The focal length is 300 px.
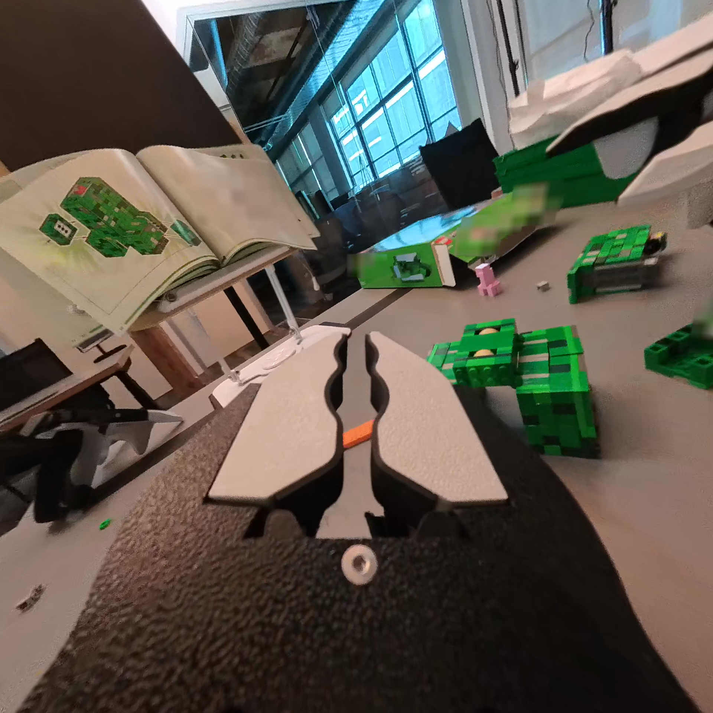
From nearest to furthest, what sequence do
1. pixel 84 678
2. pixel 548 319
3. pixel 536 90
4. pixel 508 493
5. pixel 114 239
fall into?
pixel 84 678
pixel 508 493
pixel 548 319
pixel 114 239
pixel 536 90

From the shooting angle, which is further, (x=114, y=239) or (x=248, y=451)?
(x=114, y=239)

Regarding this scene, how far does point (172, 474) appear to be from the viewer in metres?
0.068

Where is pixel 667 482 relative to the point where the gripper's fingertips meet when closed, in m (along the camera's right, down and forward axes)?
(0.147, 0.069, -0.002)

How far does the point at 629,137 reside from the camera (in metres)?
0.219

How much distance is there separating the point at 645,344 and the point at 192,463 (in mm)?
292

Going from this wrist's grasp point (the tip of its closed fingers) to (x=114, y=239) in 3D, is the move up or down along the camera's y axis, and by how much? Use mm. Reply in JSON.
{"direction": "up", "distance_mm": 116}

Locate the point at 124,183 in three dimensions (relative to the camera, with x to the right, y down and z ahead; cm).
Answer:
(-26.6, -19.8, 34.2)

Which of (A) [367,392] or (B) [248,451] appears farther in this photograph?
(A) [367,392]

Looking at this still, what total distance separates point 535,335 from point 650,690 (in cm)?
18.8

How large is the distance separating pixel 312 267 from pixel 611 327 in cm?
343.3

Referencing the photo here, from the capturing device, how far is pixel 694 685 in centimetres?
9.4

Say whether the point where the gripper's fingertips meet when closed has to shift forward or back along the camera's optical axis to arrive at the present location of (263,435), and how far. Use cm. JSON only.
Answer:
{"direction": "back", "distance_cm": 6.6}

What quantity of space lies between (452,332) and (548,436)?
19.6 centimetres

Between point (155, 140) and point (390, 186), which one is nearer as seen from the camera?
point (155, 140)

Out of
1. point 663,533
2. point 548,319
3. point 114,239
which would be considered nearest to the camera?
point 663,533

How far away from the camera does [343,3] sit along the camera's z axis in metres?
3.304

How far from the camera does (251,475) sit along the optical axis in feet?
0.222

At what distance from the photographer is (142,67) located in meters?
0.415

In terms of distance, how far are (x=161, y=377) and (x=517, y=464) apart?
3850mm

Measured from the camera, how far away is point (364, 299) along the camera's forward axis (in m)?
0.626

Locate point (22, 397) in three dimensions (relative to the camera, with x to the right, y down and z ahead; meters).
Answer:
(-2.176, 0.268, 1.951)

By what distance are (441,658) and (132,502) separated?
39.9 centimetres

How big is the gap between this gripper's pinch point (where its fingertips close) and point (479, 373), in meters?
0.080

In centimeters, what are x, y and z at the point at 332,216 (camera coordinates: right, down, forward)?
(-28.8, -170.9, 364.8)

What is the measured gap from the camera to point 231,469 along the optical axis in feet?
0.225

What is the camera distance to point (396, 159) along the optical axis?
485.3 cm
